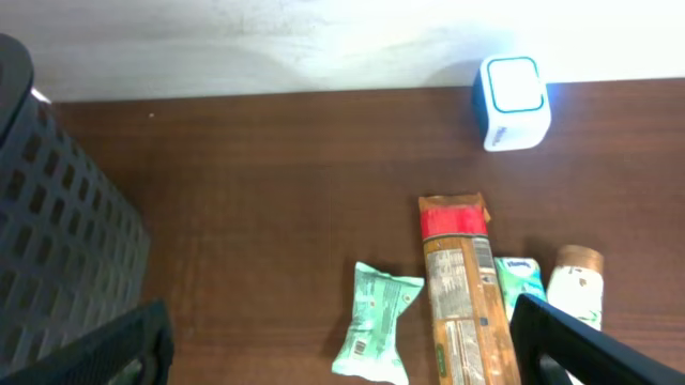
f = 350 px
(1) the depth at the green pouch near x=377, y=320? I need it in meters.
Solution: Estimated at 0.399 meters.
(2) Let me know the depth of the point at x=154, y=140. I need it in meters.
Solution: About 0.591 meters from the camera.
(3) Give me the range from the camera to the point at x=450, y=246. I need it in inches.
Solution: 17.2 inches from the camera.
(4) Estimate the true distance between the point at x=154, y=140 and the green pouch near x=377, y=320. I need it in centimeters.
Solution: That's roughly 47.3 centimeters.
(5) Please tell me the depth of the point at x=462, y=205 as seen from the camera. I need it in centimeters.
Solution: Roughly 47.0 centimeters from the viewpoint.
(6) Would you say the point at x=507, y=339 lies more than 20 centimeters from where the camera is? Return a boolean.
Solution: true
